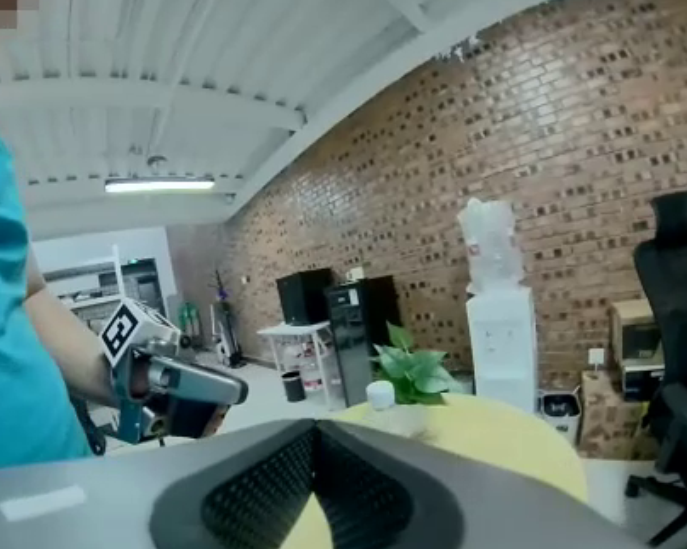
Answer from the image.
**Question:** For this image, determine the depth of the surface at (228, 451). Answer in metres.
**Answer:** around 0.070 m

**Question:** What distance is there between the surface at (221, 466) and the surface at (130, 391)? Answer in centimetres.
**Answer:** around 25.2 cm

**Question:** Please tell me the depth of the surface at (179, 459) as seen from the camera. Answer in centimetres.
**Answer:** around 6.0 cm

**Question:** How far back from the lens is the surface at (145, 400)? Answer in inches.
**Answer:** around 8.4 in

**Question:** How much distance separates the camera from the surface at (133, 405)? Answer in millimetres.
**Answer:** around 209 mm

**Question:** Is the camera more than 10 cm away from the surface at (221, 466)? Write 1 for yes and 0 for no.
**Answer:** 0

